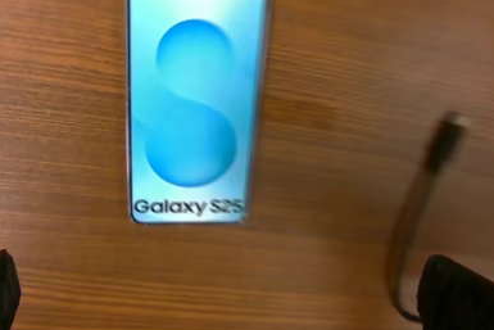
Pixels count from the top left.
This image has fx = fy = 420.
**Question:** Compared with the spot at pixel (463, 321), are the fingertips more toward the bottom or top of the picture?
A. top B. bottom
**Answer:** A. top

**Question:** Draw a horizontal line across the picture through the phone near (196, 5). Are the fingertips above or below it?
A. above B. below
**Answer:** B. below

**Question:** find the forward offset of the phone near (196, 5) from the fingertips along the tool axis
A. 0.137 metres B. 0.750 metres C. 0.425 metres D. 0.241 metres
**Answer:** A. 0.137 metres

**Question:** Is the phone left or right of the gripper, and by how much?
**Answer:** Left: 0.013 metres

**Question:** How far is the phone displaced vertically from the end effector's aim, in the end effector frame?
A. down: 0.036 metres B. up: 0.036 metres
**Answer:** B. up: 0.036 metres

